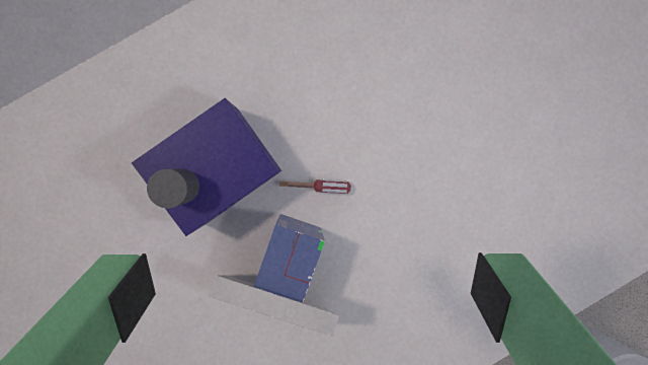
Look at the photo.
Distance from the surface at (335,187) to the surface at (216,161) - 5in
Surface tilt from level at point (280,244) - 0°
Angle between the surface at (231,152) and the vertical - 90°
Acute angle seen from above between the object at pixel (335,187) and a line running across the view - 4°
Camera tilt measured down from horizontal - 86°
